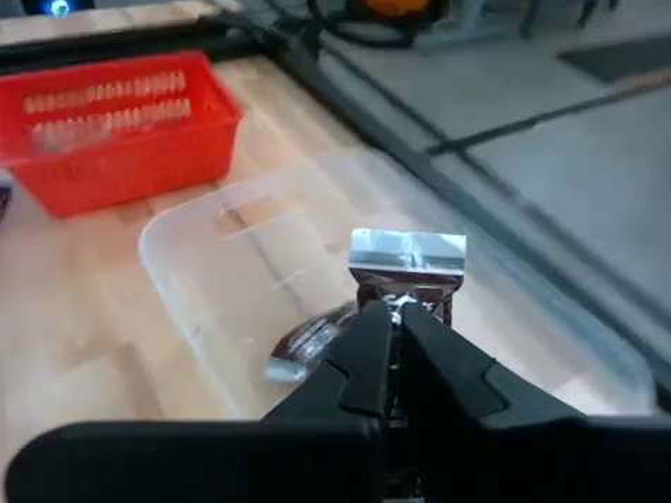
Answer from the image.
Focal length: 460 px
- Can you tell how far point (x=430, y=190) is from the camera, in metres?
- 0.362 metres
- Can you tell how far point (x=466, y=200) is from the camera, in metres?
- 0.340 metres
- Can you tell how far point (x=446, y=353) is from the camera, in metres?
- 0.077 metres
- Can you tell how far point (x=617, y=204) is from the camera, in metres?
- 1.729 metres
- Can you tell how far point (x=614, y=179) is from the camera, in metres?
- 1.845 metres
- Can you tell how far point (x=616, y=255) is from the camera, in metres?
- 1.542 metres
